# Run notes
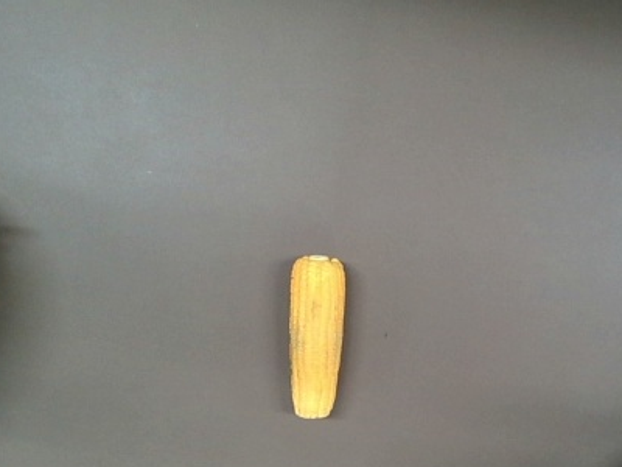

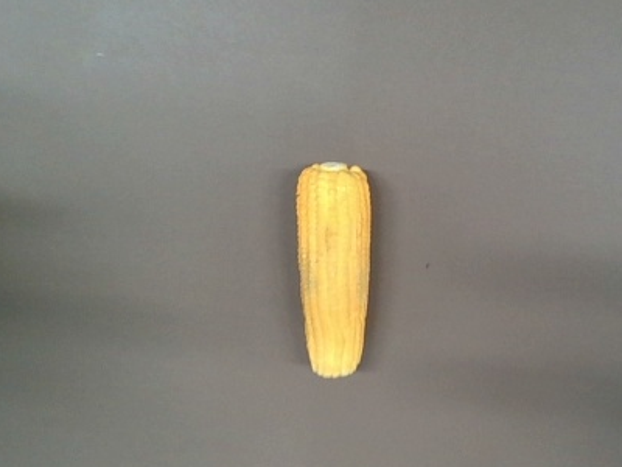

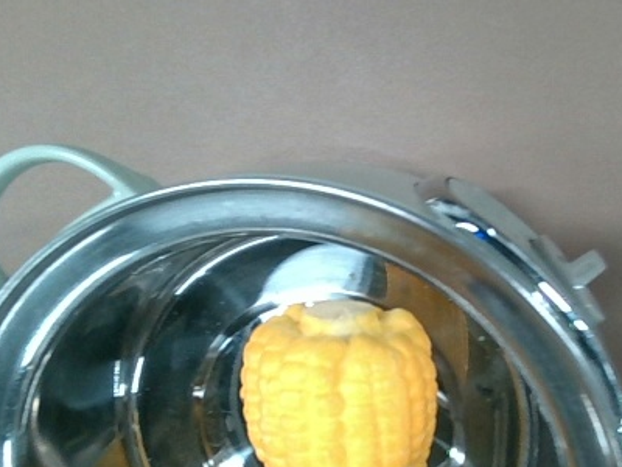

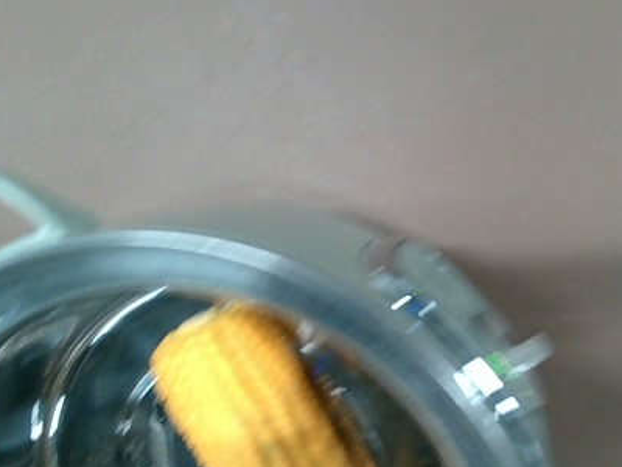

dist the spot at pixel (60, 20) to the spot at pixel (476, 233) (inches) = 9.1
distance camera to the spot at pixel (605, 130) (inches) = 10.7
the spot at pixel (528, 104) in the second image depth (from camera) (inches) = 16.4
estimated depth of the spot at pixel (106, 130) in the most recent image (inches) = 12.7
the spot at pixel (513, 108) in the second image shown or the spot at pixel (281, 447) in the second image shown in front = spot at pixel (513, 108) in the second image shown
